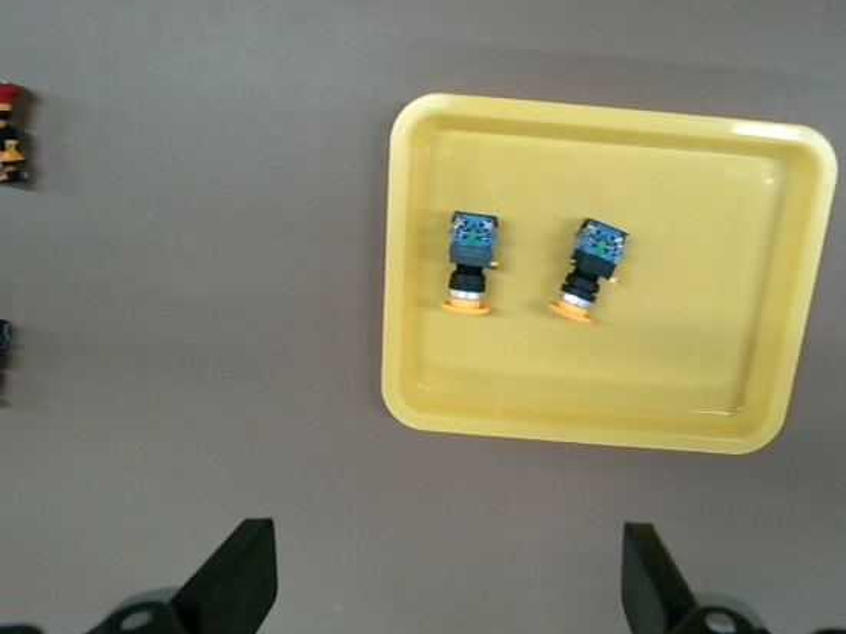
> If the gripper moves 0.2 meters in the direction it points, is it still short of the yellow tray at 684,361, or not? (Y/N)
Y
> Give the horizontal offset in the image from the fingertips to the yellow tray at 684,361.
right: 0.175 meters
